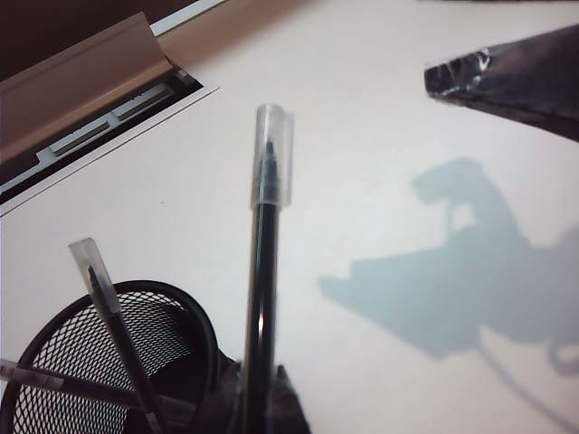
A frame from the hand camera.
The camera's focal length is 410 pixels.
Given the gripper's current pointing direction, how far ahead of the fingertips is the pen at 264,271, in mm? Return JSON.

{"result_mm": 25}

